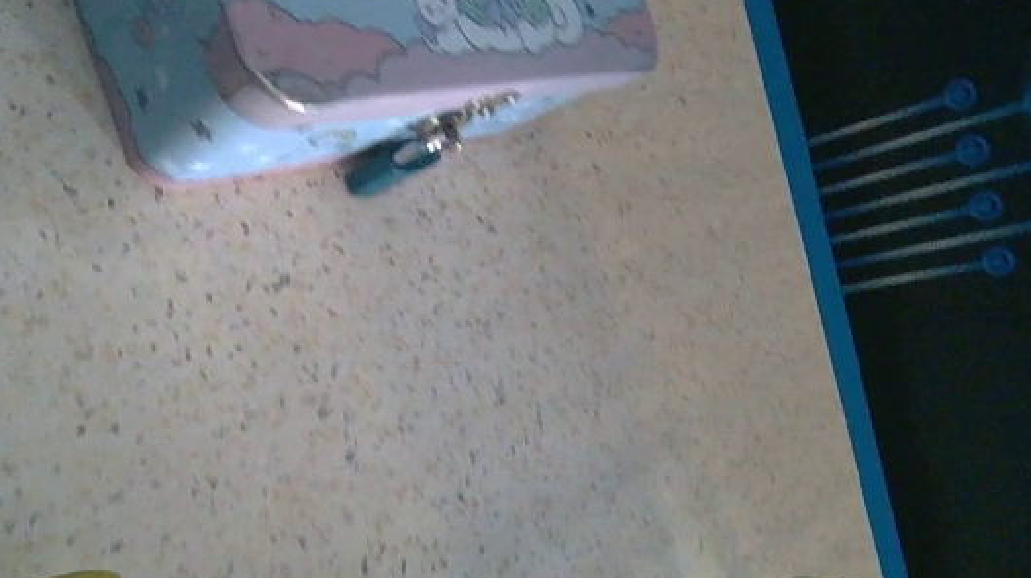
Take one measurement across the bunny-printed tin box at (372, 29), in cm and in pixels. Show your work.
Actual size ≈ 18.6 cm
Edge pixels: (85, 29), (653, 29)
Size in pixels = 653 - 85 = 568 px
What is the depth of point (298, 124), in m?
0.18
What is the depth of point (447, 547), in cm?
27.4
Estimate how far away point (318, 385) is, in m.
0.25
